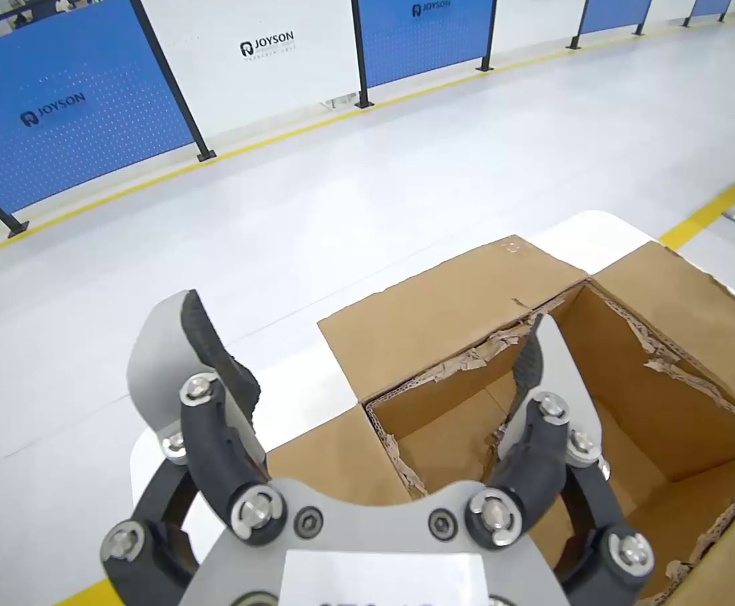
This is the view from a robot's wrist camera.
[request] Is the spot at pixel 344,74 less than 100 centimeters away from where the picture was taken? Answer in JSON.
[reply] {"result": false}
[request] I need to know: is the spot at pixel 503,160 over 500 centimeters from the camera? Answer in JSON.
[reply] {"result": false}
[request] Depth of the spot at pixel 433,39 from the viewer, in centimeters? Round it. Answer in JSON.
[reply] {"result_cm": 262}
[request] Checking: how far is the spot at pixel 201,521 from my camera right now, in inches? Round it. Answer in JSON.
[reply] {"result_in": 17}
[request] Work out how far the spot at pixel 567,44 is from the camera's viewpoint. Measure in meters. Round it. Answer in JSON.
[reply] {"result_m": 3.41}
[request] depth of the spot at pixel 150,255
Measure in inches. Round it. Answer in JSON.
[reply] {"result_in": 68}
